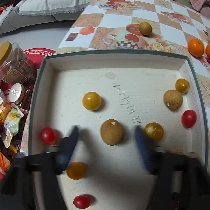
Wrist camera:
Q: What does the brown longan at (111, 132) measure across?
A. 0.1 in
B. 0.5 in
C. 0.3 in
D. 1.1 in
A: D
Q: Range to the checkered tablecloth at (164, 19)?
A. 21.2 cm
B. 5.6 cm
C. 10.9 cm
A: A
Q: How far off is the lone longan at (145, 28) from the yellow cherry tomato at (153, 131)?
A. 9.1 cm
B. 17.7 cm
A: B
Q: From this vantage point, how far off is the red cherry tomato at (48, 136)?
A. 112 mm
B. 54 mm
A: A
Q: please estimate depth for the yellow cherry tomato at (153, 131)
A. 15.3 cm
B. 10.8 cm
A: B
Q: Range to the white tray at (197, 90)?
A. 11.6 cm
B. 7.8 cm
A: A
